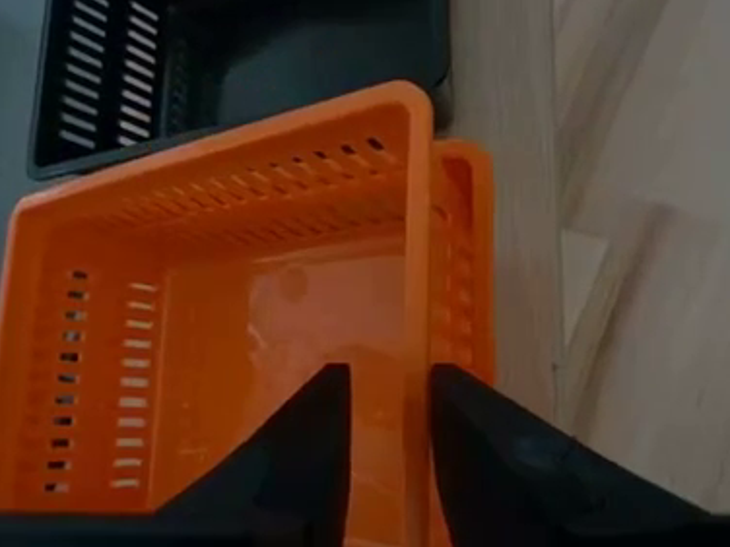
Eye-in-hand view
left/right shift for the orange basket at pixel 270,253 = 33 mm to the left
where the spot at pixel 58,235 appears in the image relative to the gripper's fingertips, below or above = above
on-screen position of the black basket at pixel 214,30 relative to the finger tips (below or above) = above
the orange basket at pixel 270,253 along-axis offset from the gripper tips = 98 mm
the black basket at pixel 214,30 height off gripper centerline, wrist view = 69 mm up
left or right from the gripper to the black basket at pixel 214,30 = left
